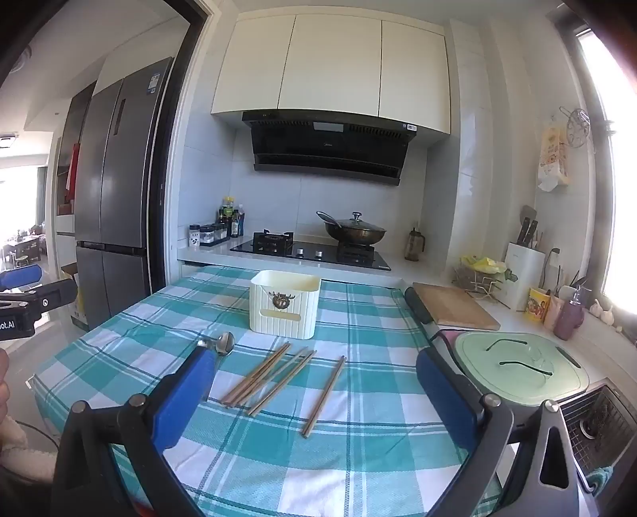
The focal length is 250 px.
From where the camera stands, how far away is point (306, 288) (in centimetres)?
64.7

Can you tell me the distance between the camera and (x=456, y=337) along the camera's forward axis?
48.2 cm

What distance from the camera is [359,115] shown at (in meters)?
0.977

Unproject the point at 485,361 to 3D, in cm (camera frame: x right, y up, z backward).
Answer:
(33.7, -17.1, -37.3)

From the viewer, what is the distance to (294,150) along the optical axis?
1.247m

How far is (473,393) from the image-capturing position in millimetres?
71

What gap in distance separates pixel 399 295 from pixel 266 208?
1.010 meters

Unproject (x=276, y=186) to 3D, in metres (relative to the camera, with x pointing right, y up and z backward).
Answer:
(-0.242, 0.559, -1.460)

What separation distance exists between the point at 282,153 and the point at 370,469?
1.424 m

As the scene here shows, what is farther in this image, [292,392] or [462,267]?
[462,267]

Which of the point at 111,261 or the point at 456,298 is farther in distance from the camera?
the point at 111,261

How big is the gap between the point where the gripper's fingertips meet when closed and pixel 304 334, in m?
0.443

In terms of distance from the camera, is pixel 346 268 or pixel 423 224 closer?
pixel 346 268

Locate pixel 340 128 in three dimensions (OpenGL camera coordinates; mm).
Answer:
(134, 756, -1093)

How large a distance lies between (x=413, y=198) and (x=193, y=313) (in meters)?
1.363

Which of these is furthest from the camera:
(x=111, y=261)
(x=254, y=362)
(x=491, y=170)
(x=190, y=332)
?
(x=111, y=261)

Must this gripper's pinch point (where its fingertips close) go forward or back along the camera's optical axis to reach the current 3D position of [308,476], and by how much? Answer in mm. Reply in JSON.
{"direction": "forward", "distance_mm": 102}

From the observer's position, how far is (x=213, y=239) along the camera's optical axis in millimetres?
1188

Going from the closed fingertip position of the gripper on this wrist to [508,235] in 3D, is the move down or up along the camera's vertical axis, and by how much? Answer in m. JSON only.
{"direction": "up", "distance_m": 0.202}

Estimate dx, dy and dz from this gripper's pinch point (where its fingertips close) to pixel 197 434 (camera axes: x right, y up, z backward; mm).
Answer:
(-167, -191, -135)

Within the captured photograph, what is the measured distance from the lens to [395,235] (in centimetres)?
146.7

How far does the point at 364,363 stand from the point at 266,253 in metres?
0.771

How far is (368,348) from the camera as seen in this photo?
55.3 centimetres

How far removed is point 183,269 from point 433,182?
1406 mm

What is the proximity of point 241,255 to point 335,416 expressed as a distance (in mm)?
841

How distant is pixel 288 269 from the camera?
0.993 metres

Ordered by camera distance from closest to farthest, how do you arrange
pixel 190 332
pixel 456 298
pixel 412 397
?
pixel 412 397 → pixel 190 332 → pixel 456 298
